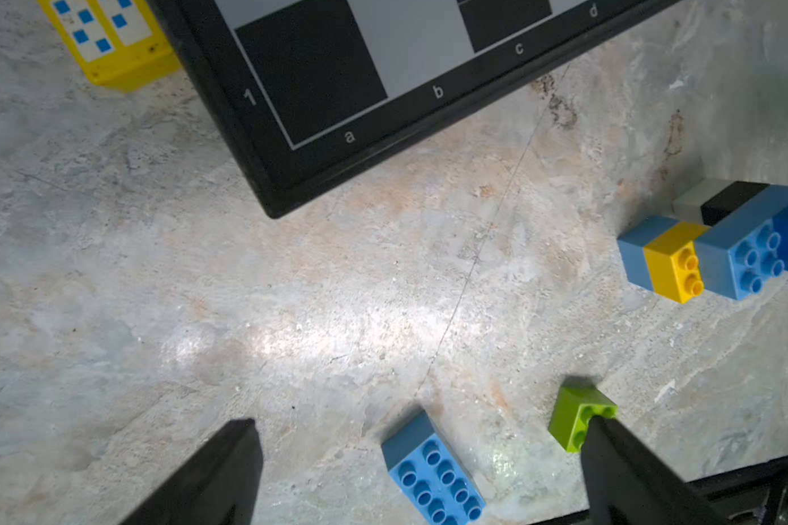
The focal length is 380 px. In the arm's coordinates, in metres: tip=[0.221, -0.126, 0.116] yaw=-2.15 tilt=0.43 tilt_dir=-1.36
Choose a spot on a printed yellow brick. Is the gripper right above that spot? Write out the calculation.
Printed yellow brick: at (106, 24)
Spot straight below the gripper: (356, 289)
Gap right in the image ≈ -0.083 m
Gap up in the image ≈ 0.106 m
Image right, in the arm's axes = (cos(yaw), sin(yaw)) = (cos(-2.15), sin(-2.15)) = (-0.547, -0.837)
Image up, in the arm's axes = (-sin(yaw), cos(yaw)) = (0.837, -0.547)
Move = gap right × image right + gap up × image up = -0.083 × (-0.547, -0.837) + 0.106 × (0.837, -0.547) = (0.134, 0.011) m
Goal = tip + move = (0.221, -0.126) + (0.134, 0.011) = (0.355, -0.115) m
Length of the move = √(0.134² + 0.011²) = 0.134 m
Lined up (within 0.02 m)? 0.134 ≥ 0.02, so no
